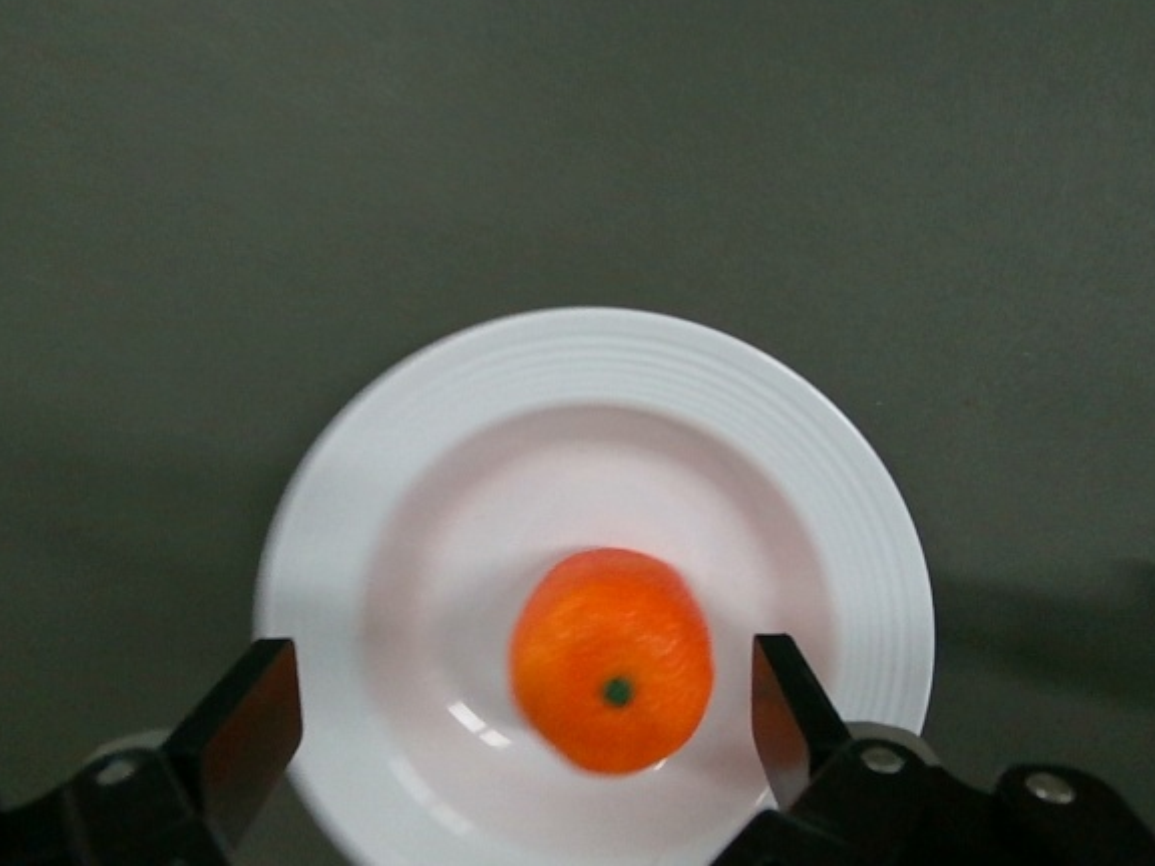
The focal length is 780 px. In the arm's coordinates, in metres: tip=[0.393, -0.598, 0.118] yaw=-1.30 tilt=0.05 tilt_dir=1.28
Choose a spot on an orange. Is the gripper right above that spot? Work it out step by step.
Orange: pixel (612, 660)
Spot straight below the gripper: (563, 546)
Error right in the image ≈ 0.018 m
Error up in the image ≈ -0.022 m
Image right, in the arm's axes = (cos(yaw), sin(yaw)) = (cos(-1.30), sin(-1.30)) = (0.267, -0.964)
Image up, in the arm's axes = (-sin(yaw), cos(yaw)) = (0.964, 0.267)
Move = error right × image right + error up × image up = 0.018 × (0.267, -0.964) + (-0.022) × (0.964, 0.267) = (-0.016, -0.023) m
Goal = tip + move = (0.393, -0.598) + (-0.016, -0.023) = (0.377, -0.621) m
Length of the move = √((-0.016)² + (-0.023)²) = 0.028 m
Lined up (within 0.02 m)? 0.028 ≥ 0.02, so no
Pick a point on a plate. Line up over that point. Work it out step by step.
Plate: pixel (592, 335)
Spot straight below the gripper: (563, 546)
Error right in the image ≈ 0.012 m
Error up in the image ≈ 0.074 m
Image right, in the arm's axes = (cos(yaw), sin(yaw)) = (cos(-1.30), sin(-1.30)) = (0.267, -0.964)
Image up, in the arm's axes = (-sin(yaw), cos(yaw)) = (0.964, 0.267)
Move = error right × image right + error up × image up = 0.012 × (0.267, -0.964) + 0.074 × (0.964, 0.267) = (0.075, 0.008) m
Goal = tip + move = (0.393, -0.598) + (0.075, 0.008) = (0.468, -0.590) m
Length of the move = √(0.075² + 0.008²) = 0.075 m
Lined up already (within 0.02 m)? 0.075 ≥ 0.02, so no
